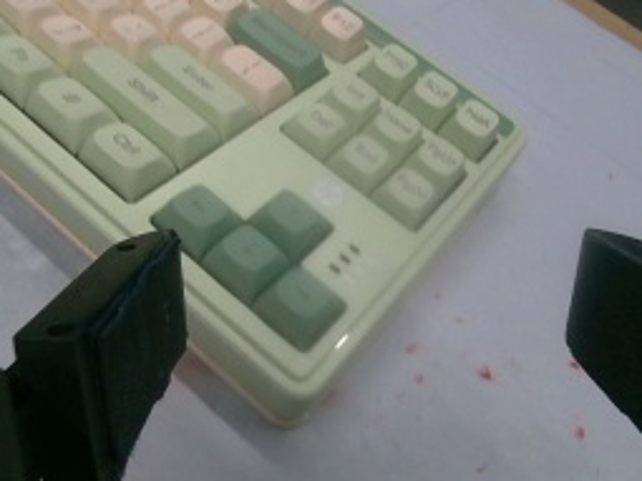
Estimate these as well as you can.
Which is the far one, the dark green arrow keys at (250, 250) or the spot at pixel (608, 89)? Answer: the spot at pixel (608, 89)
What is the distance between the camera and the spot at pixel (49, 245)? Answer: 16.4 centimeters
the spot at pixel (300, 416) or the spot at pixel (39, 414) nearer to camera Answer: the spot at pixel (39, 414)
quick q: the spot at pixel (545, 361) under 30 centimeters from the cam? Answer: yep
